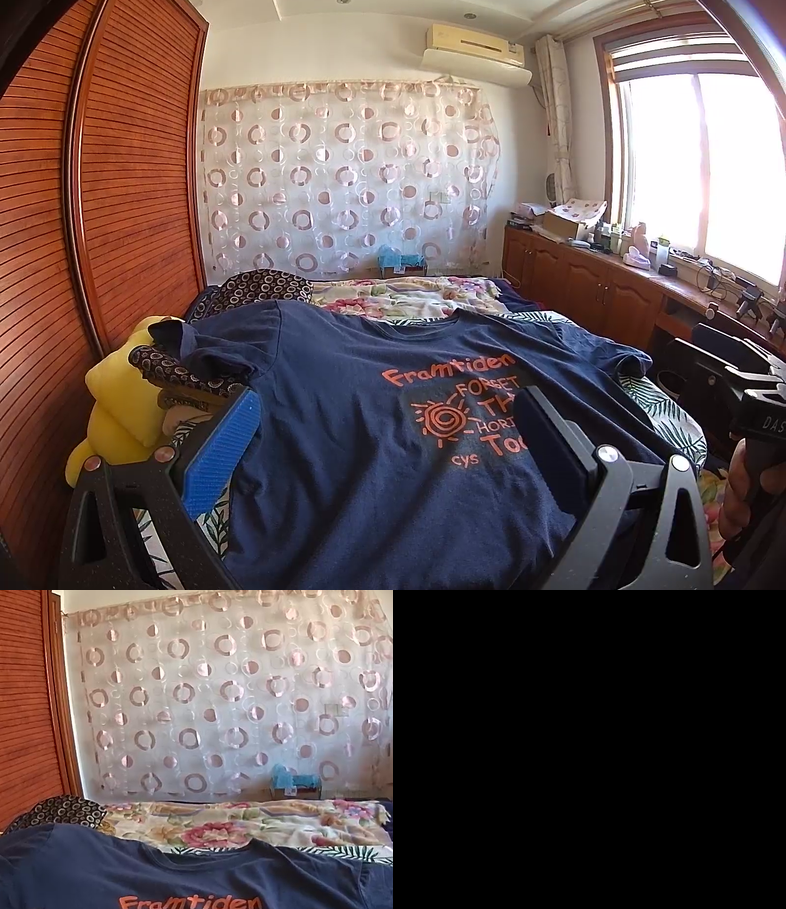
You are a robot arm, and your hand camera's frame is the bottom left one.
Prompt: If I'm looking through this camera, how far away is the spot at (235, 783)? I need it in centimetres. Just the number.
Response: 229.8

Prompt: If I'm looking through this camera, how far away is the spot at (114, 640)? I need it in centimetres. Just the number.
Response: 229.3

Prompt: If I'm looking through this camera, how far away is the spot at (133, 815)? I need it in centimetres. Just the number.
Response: 151.0

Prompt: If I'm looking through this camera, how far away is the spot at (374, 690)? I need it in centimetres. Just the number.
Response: 201.1

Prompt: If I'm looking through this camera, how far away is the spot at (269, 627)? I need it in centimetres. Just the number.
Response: 211.6

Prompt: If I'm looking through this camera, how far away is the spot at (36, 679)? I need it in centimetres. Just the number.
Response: 128.5

